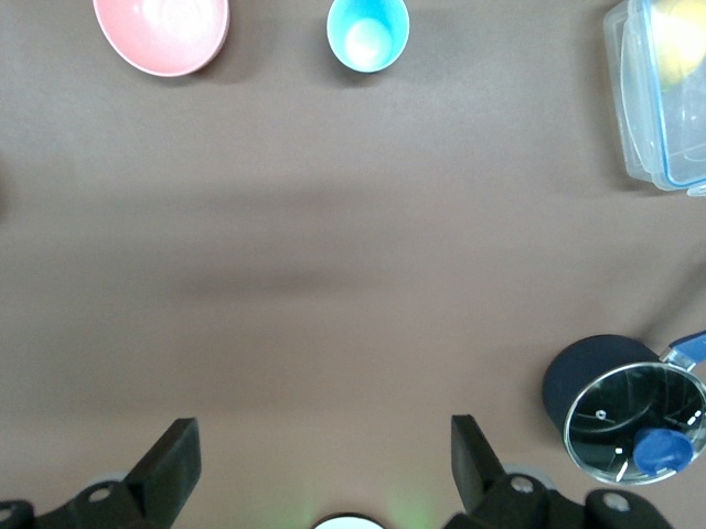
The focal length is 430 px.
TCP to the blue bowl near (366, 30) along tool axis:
33.1 centimetres
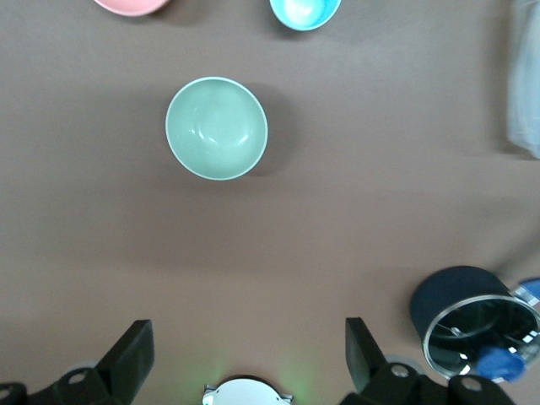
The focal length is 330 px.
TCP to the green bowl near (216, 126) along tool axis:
31.7 centimetres
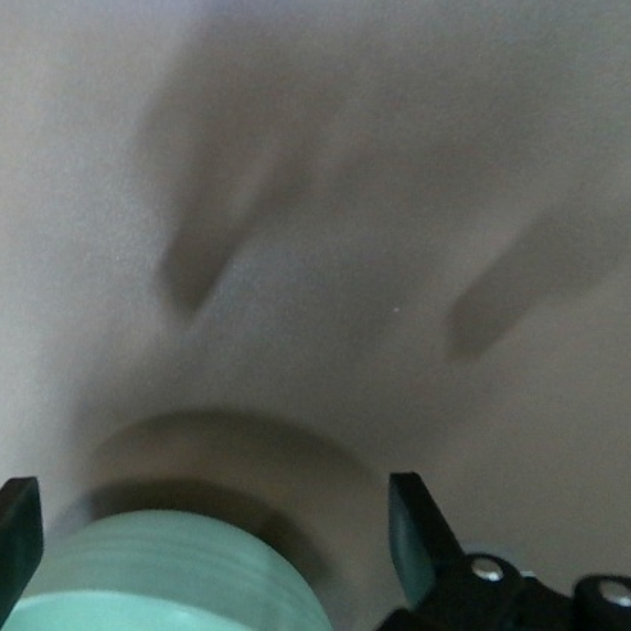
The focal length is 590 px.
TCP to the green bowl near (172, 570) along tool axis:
1.2 centimetres
